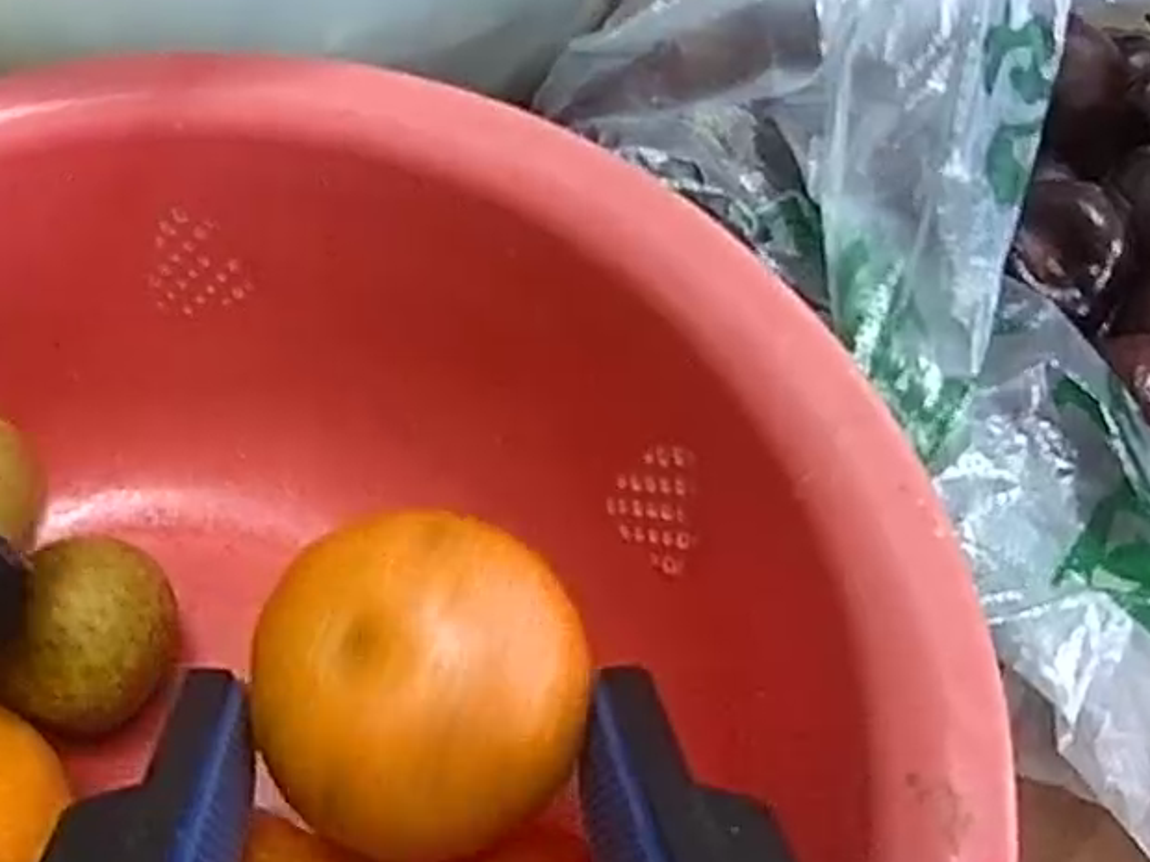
The true width of the orange at [423, 670] is 3 cm.
Between the yellow-green fruit at [93, 646] and the orange at [423, 670], the one that comes first in depth is the orange.
